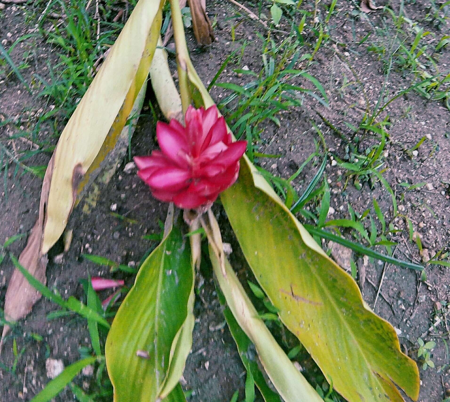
The longest side of the small stone at pixel (341, 255) is approximately three centimetres.
At its longest, the grass blade at pixel (361, 248) measures roughly ten centimetres.
Straight-line distance, the grass blade at pixel (361, 248) to the twig on ground at pixel (382, 279): five centimetres.
Of the small stone at pixel (341, 255) and the red ginger flower, the one sitting further away is the small stone.
Seen from the camera, the grass blade at pixel (361, 248) lies at a depth of thirty-seven centimetres.
